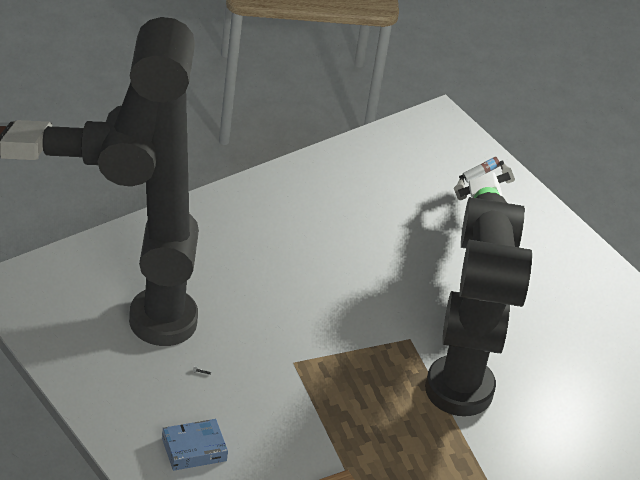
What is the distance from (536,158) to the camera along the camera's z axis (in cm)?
513.7

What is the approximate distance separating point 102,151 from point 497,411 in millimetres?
818

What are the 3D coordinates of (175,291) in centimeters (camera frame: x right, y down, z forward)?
(-24.3, 8.7, 315.9)

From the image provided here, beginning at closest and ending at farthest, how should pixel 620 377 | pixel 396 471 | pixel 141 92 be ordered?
pixel 141 92 < pixel 396 471 < pixel 620 377

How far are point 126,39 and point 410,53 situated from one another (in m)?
0.815

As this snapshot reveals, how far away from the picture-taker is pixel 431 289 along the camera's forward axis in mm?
3390

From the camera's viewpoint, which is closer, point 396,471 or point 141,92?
point 141,92

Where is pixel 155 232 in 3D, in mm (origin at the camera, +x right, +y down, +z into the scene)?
(-269, -12, 3069)

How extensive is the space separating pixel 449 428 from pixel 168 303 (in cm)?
51.7

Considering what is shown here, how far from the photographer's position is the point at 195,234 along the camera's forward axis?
3.131 meters

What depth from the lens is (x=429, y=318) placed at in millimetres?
3336

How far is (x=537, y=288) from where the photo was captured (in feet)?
11.234

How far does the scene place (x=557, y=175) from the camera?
509.5 cm

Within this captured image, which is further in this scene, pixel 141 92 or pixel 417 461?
pixel 417 461

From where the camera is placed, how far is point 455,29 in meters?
5.525

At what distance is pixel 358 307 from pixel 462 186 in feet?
1.007

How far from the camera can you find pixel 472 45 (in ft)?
17.972
